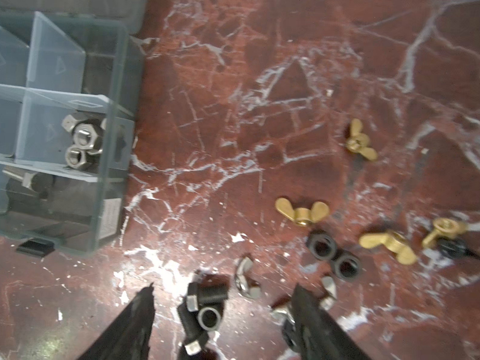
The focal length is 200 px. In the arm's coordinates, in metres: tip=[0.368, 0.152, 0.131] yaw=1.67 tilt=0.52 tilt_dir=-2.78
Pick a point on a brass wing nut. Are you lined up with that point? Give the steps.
Brass wing nut: pixel (301, 215)
Where the gripper would land: (236, 236)
Gap right in the picture ≈ 0.062 m
Gap up in the picture ≈ 0.022 m
Picture right, in the arm's axes = (cos(yaw), sin(yaw)) = (cos(1.67), sin(1.67)) = (-0.099, 0.995)
Picture up, in the arm's axes = (-sin(yaw), cos(yaw)) = (-0.995, -0.099)
Move = gap right × picture right + gap up × picture up = 0.062 × (-0.099, 0.995) + 0.022 × (-0.995, -0.099) = (-0.028, 0.060) m
Goal = tip + move = (0.368, 0.152) + (-0.028, 0.060) = (0.340, 0.212) m
Length of the move = √((-0.028)² + 0.060²) = 0.066 m
Lined up (within 0.02 m)? 0.066 ≥ 0.02, so no
